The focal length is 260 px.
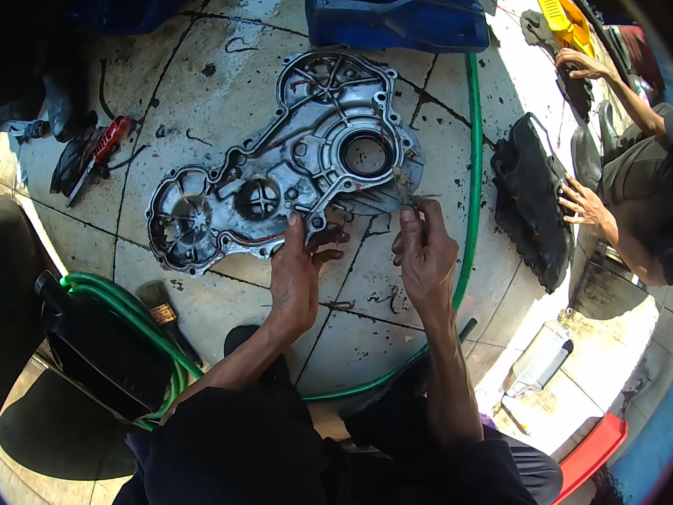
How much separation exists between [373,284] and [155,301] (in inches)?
14.50

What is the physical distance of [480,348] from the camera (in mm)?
571

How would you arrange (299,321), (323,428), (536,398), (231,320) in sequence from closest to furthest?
(299,321)
(231,320)
(323,428)
(536,398)

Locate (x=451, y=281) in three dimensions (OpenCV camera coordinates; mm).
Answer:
(137, 33, 285)

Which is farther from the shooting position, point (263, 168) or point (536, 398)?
point (536, 398)

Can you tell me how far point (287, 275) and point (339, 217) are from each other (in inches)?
6.02

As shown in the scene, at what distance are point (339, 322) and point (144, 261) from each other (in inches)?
14.05

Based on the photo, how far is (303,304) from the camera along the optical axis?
0.938ft

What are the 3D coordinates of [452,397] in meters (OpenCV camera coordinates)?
(0.158, 0.191, 0.282)

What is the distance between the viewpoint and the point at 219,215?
0.309 meters

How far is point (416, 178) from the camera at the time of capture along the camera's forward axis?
0.315 m

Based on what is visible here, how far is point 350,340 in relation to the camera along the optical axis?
18.39 inches

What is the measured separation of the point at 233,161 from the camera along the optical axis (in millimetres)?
302

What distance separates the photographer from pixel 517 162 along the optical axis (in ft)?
1.279

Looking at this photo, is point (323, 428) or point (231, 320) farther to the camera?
point (323, 428)

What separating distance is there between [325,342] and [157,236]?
0.339 m

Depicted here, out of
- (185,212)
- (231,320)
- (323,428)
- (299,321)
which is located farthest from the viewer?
(323,428)

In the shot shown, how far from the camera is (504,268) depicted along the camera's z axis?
1.634ft

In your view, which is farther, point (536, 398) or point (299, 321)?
point (536, 398)

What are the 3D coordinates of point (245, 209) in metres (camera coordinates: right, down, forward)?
(-0.121, -0.059, 0.329)

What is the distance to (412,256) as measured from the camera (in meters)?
0.284

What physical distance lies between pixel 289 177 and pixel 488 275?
1.494ft

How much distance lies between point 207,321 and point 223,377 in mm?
152
